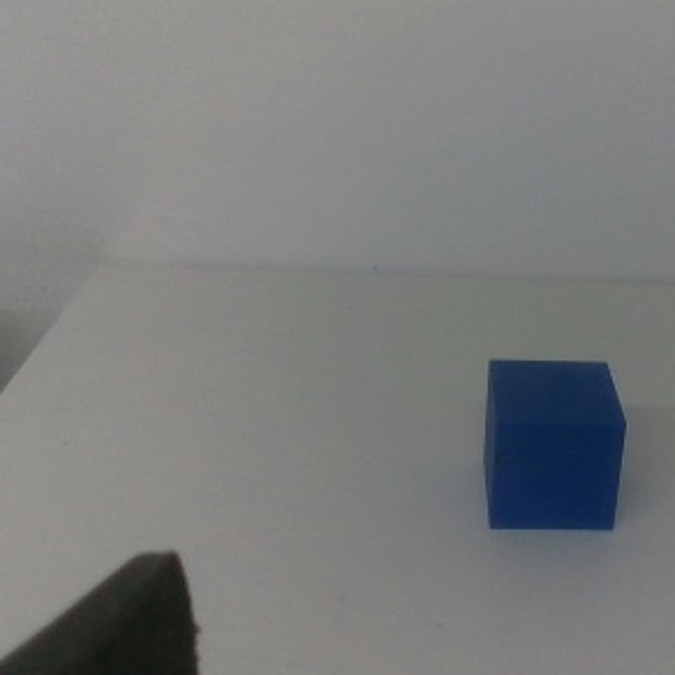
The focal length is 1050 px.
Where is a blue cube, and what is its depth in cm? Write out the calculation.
Location: (555, 442)
Edges: (552, 527), (557, 361)
Apparent size = √((557 − 552)² + (527 − 361)²) = 166 px
Physical size ≈ 6.7 cm
Depth = focal length × physical size / apparent size = 1050 × 6.7 / 166 = 42.4 cm
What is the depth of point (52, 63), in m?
0.569
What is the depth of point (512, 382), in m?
0.415
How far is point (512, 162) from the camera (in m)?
0.600
